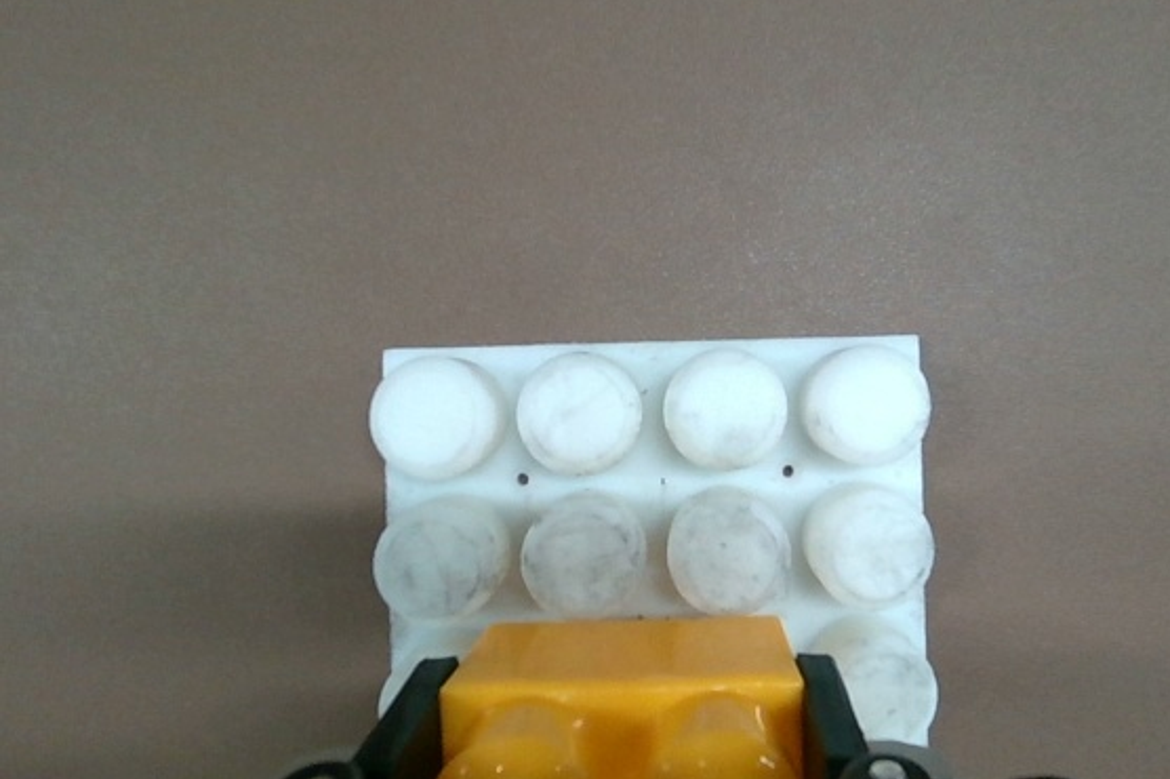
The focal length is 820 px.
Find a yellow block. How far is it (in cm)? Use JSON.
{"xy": [600, 737], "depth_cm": 13.1}
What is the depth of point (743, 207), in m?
0.197
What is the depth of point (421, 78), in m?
0.196
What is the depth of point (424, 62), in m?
0.196
